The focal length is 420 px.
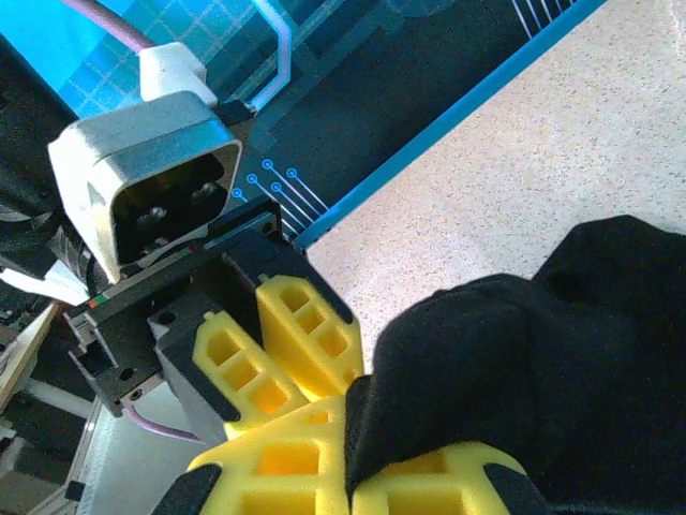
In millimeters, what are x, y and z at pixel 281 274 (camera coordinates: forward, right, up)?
(164, -25, -5)

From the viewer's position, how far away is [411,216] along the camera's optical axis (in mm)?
571

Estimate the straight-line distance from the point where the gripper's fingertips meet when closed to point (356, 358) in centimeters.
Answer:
6.2

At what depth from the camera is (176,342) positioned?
137 mm

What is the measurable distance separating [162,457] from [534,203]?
0.61m

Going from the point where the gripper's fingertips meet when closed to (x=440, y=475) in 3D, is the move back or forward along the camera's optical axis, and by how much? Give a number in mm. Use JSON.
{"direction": "back", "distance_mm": 33}

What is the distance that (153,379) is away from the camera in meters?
0.17

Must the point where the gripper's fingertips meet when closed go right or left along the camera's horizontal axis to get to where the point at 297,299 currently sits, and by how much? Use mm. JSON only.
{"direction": "left", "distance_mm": 20}

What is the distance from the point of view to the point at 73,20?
20.84 inches

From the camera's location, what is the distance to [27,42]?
0.53 meters

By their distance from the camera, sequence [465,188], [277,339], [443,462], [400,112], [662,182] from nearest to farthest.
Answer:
[443,462] → [277,339] → [662,182] → [465,188] → [400,112]

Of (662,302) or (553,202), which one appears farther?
(553,202)

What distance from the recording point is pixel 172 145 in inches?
4.35

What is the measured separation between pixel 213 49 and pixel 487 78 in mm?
422

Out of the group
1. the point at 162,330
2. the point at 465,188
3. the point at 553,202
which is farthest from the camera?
the point at 465,188

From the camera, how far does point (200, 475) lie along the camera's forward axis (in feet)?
0.20

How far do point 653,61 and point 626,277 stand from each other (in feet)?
0.99

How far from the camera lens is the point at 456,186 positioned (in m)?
0.55

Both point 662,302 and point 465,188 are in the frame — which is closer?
point 662,302

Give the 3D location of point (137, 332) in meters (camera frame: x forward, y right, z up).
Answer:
(0.150, -0.074, -0.025)

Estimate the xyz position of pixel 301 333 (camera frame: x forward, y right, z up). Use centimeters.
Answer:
(15.2, -1.6, -2.6)

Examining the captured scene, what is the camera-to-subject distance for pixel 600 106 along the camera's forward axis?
46.4 cm

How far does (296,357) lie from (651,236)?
293mm

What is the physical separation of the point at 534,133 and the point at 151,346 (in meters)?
0.50

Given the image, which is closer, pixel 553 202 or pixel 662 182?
pixel 662 182

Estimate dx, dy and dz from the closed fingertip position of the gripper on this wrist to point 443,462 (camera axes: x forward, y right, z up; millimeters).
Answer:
(-27, 14, 3)

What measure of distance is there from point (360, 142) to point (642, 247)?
18.83 inches
